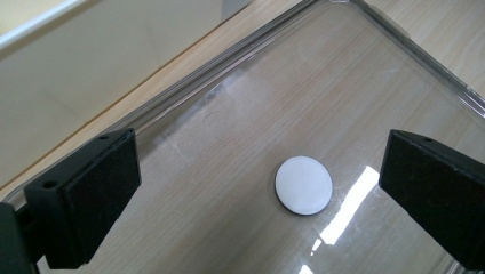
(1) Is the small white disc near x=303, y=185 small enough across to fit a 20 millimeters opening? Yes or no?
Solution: No.
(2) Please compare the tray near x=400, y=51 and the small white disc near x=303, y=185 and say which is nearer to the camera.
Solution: That would be the small white disc.
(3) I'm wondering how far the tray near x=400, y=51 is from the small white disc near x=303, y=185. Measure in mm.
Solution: 142 millimeters
